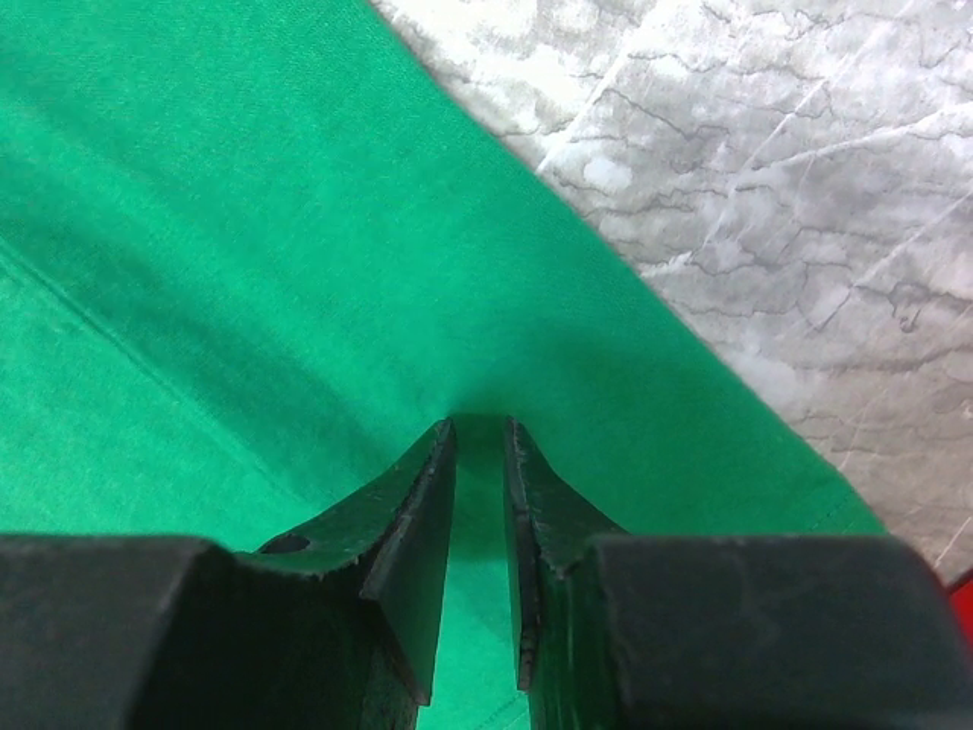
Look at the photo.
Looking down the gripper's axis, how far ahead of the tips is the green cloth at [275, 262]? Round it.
~2 cm

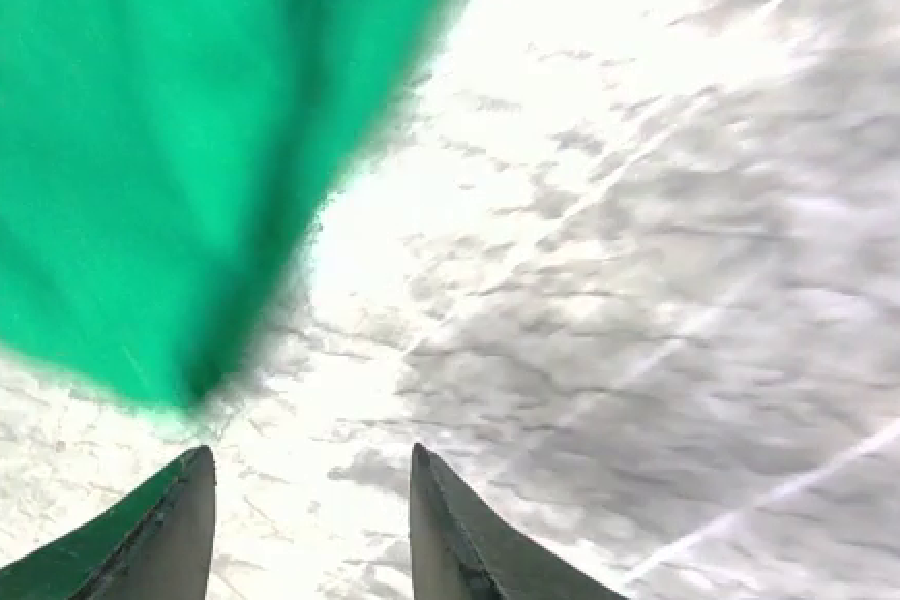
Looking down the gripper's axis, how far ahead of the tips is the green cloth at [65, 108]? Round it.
~8 cm

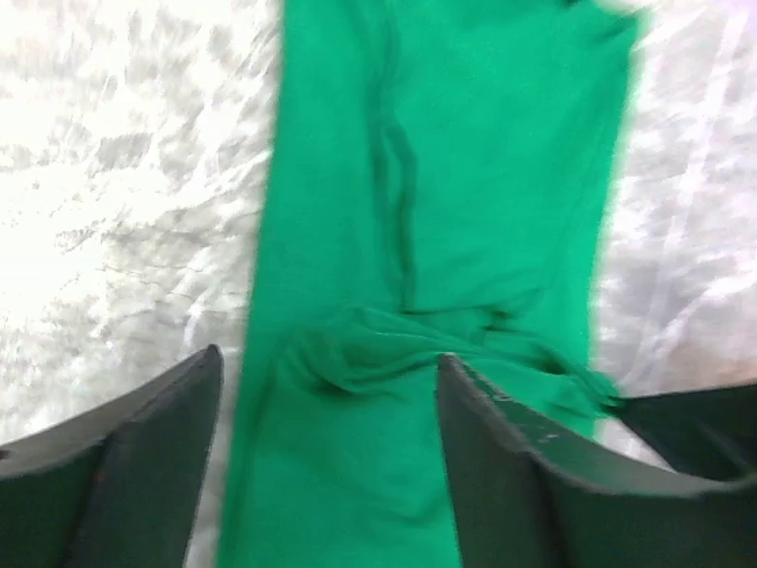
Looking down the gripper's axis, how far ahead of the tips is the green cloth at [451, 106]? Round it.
~18 cm

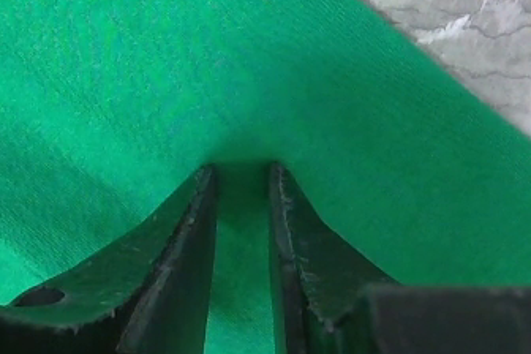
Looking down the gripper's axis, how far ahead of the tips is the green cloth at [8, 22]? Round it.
~2 cm

